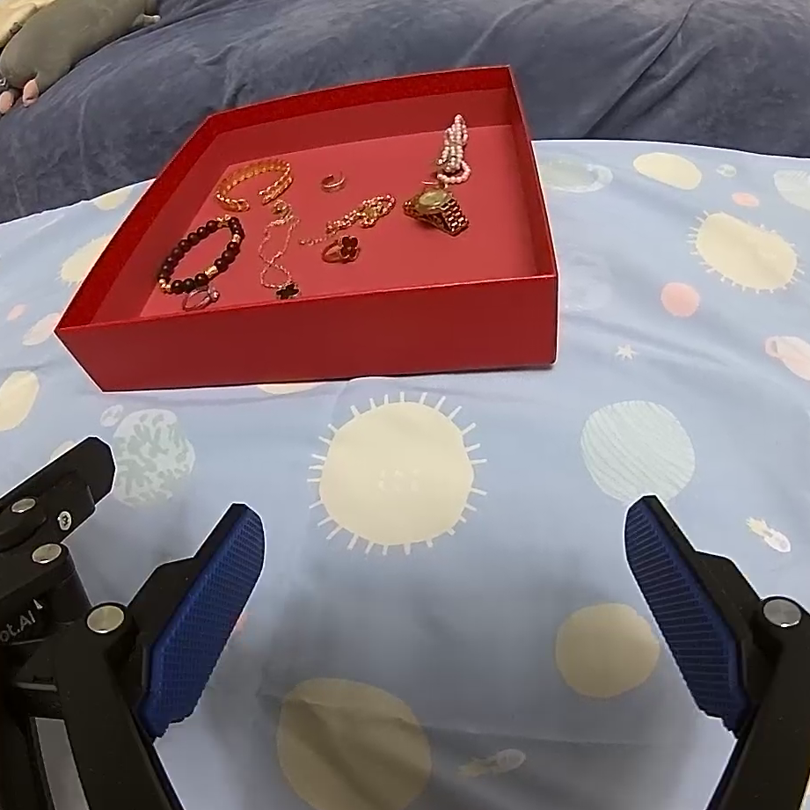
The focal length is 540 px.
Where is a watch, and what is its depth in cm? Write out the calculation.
Pixel: (437, 207)
Opposite edges: (414, 196), (467, 220)
Size in the image = sqrt((467 - 414)^2 + (220 - 196)^2) = 58 px
True size ≈ 3.3 cm
Depth = focal length * true size / size in the image = 540 * 3.3 / 58 = 30.7 cm
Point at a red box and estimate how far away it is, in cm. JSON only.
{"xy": [427, 299], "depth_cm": 20.2}
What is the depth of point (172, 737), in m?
0.142
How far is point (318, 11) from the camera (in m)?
0.746
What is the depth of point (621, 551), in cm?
17.7
